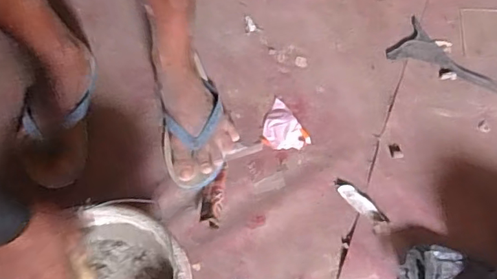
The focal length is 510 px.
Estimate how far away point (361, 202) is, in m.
0.826
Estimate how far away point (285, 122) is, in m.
0.875
